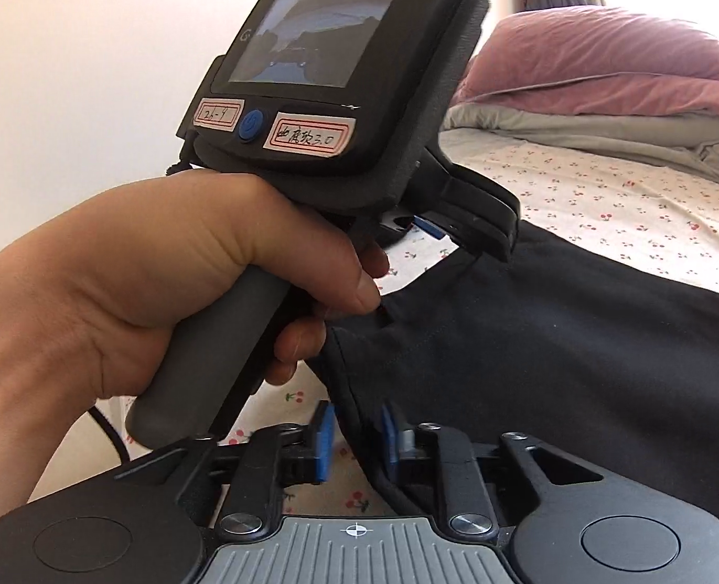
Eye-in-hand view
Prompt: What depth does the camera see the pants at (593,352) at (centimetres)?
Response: approx. 15.8 centimetres

